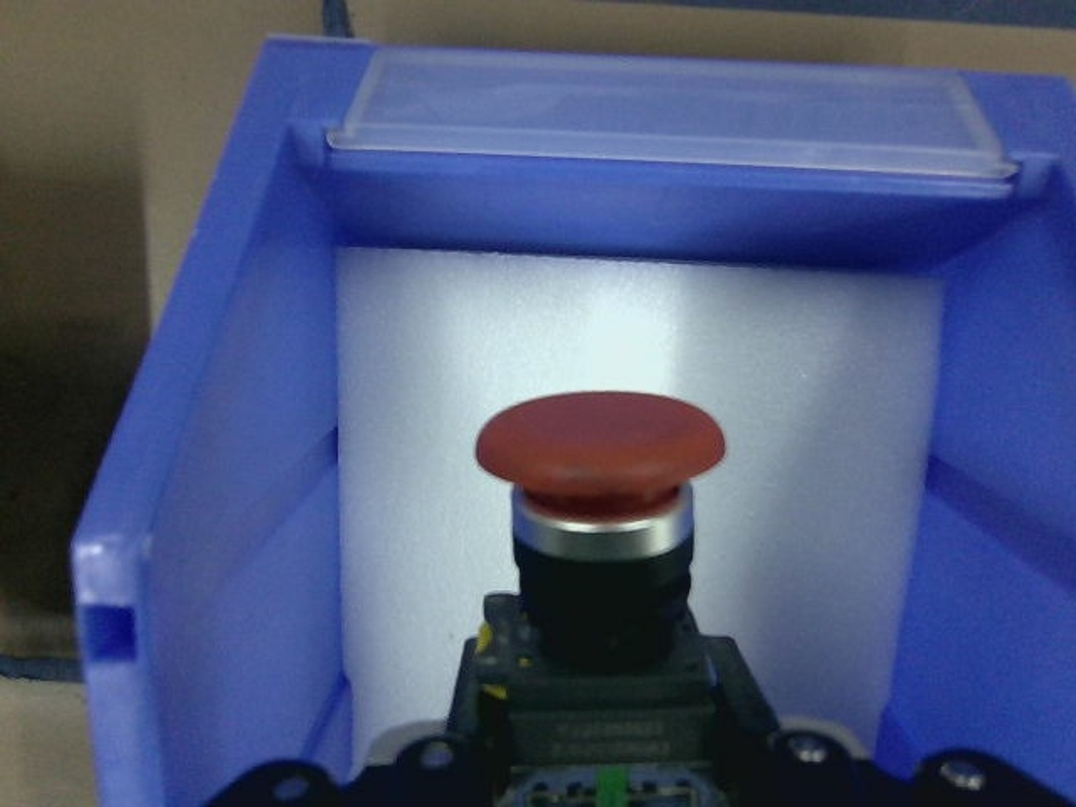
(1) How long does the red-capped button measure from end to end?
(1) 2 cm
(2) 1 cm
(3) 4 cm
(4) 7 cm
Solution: (3)
